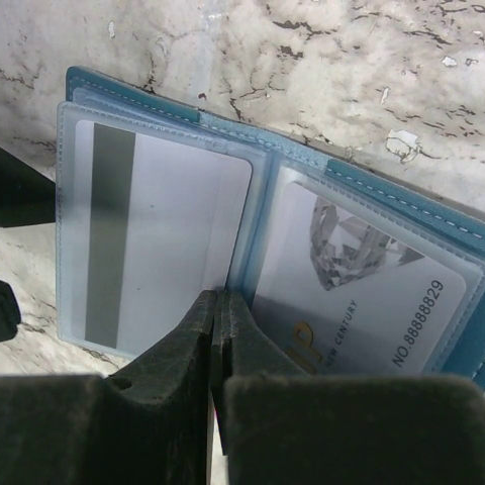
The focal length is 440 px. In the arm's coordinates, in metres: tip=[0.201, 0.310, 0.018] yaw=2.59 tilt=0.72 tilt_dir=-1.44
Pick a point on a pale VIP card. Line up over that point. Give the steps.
Pale VIP card: pixel (358, 300)
Where the gripper would land: (231, 291)
Offset right in the picture ≈ 0.048 m
Offset up in the picture ≈ 0.015 m (measured in the arm's xy plane; from this camera angle, the point appears below the landing spot)
Picture right, in the arm's axes = (cos(yaw), sin(yaw)) = (cos(2.59), sin(2.59)) = (-0.852, 0.524)
Picture up, in the arm's axes = (-sin(yaw), cos(yaw)) = (-0.524, -0.852)
Move = offset right × picture right + offset up × picture up = 0.048 × (-0.852, 0.524) + 0.015 × (-0.524, -0.852) = (-0.049, 0.012) m
New position = tip + move = (0.201, 0.310) + (-0.049, 0.012) = (0.152, 0.322) m
Distance to move = √((-0.049)² + 0.012²) = 0.050 m
Lined up before the move (within 0.02 m)? 0.050 ≥ 0.02, so no
